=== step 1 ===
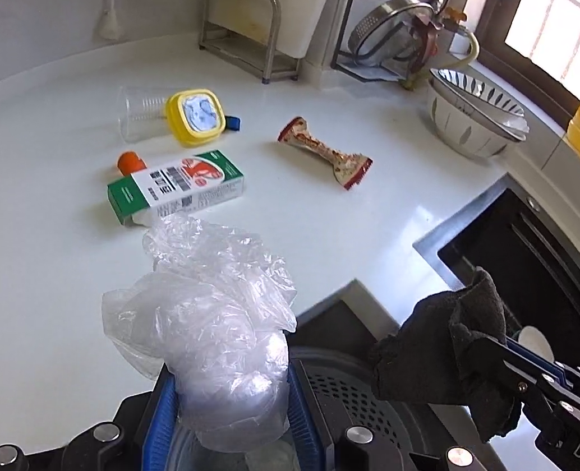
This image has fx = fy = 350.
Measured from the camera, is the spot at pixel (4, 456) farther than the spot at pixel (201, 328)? no
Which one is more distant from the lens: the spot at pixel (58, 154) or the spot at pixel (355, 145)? the spot at pixel (355, 145)
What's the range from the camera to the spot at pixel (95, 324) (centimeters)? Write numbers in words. twenty-two centimetres
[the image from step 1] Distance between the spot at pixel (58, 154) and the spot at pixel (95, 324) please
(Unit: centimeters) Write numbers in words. twenty-four centimetres
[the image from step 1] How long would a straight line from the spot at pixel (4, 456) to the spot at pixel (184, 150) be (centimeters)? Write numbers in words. thirty-seven centimetres
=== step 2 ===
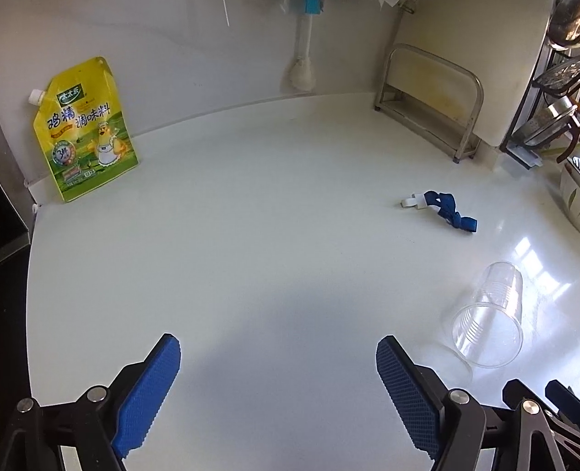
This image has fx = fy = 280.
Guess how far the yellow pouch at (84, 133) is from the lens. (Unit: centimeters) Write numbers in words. twenty-eight centimetres
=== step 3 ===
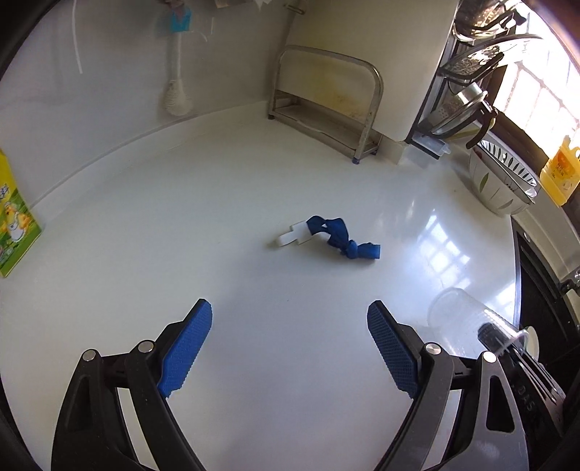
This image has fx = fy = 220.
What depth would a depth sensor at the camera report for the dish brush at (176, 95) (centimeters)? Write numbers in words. twenty-five centimetres
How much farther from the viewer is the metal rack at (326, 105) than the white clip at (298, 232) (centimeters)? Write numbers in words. ten centimetres
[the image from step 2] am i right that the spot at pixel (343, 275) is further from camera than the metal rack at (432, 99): no
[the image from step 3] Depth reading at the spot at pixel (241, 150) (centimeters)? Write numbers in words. thirty-two centimetres
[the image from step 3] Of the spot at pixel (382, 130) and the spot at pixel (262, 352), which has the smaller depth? the spot at pixel (262, 352)
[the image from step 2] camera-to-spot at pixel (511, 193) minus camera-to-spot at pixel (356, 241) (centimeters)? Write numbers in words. twelve centimetres
